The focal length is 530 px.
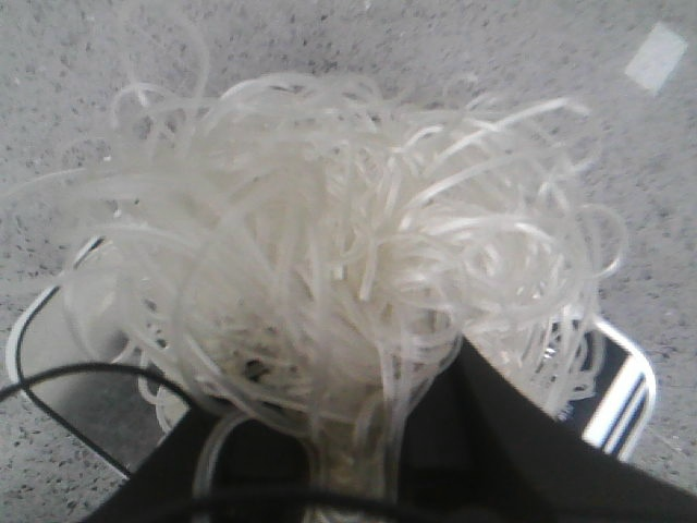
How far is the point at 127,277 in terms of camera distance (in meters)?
0.115

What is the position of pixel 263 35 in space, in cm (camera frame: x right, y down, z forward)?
(-3.8, -9.0, 23.9)

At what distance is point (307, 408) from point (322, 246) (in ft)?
0.094

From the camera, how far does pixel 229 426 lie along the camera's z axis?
7.8 centimetres

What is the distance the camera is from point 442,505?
3.12 inches

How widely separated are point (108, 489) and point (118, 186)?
0.136 meters

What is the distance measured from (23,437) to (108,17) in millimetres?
172

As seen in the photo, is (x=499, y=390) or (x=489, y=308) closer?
(x=499, y=390)

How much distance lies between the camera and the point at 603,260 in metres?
0.237

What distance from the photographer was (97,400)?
0.197m

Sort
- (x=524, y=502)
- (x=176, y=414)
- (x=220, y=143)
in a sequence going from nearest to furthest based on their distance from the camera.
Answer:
(x=524, y=502)
(x=220, y=143)
(x=176, y=414)

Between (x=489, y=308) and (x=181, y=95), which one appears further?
(x=181, y=95)

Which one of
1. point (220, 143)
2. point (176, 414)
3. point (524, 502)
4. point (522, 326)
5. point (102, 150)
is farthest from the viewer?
point (102, 150)

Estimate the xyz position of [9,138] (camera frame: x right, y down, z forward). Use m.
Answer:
(-0.138, -0.040, 0.218)

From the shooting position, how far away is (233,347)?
9.4cm

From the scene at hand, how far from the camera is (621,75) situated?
10.08 inches

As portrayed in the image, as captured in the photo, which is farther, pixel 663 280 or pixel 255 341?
pixel 663 280

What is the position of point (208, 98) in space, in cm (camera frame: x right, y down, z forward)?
(-6.0, -5.9, 22.9)

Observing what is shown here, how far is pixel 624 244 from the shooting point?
0.787 feet

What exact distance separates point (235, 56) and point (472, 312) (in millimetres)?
171

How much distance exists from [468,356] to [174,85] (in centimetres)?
18.7

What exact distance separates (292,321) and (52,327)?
150 millimetres

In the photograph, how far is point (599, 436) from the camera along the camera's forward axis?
0.200 m
